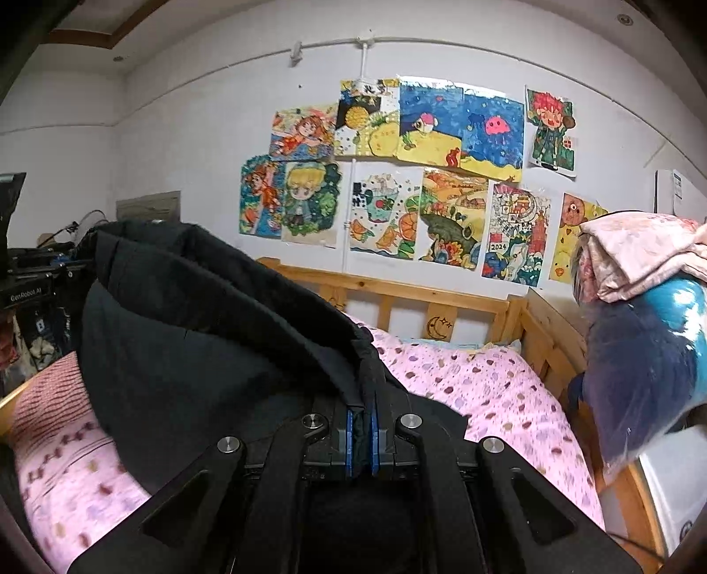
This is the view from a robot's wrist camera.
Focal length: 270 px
Q1. Guess how far the pink spotted quilt at pixel [477, 389] is from the lens.
A1. ~47.0 cm

Q2. Guess how far the spot at pixel [343, 259] is from the lens.
A2. ~111.4 cm

Q3. Guess how far the wooden headboard at pixel [420, 296] is from the lens.
A3. ~100.9 cm

Q4. Guess how far the spot at pixel [222, 201] is from the lens.
A4. ~117.9 cm

Q5. Guess how far the spot at pixel [234, 217] is from the lens.
A5. ~118.8 cm

Q6. Guess how far the spot at pixel [401, 428] is from the lens.
A6. ~7.4 cm

Q7. Estimate the real-world distance between the pink spotted quilt at pixel [477, 389] and the wooden headboard at pixel [420, 296].
A7. ~57.0 cm

Q8. What depth does the camera see the spot at pixel [390, 311] at?
A8. ~107.6 cm

